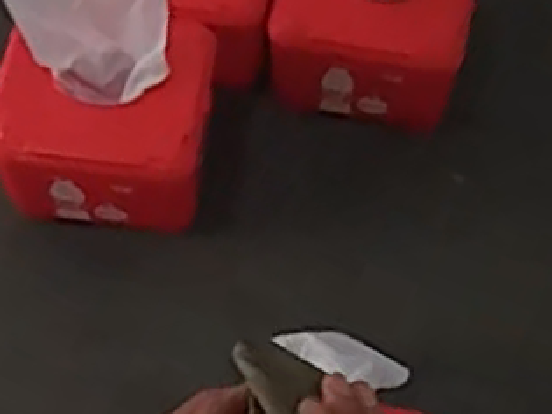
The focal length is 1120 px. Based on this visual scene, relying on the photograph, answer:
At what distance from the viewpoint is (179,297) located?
728 millimetres

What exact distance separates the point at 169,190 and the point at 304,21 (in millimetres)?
140

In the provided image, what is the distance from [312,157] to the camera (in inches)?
30.72

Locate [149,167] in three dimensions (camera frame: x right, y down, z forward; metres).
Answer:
(-0.074, -0.023, 0.662)

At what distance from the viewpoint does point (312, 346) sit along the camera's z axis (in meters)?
0.64

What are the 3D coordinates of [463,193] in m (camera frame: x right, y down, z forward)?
(0.132, -0.009, 0.782)

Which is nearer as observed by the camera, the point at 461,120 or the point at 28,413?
the point at 28,413

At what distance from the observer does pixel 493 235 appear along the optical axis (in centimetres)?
77.3

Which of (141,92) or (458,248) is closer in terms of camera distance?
(141,92)

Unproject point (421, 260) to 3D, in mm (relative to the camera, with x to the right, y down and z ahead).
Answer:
(99, 37, 762)

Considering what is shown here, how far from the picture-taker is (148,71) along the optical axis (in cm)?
67.9

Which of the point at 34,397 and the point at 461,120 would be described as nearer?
the point at 34,397

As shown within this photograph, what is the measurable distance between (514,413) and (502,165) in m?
0.18

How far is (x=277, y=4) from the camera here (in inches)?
28.53

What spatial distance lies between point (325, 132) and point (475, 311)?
0.536 ft

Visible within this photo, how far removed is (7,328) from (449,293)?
28.9 cm

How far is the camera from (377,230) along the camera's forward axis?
0.77 m

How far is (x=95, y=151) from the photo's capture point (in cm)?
66.7

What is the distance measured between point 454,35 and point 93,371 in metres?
0.32

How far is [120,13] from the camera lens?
68.2cm

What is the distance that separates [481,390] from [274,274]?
0.508ft
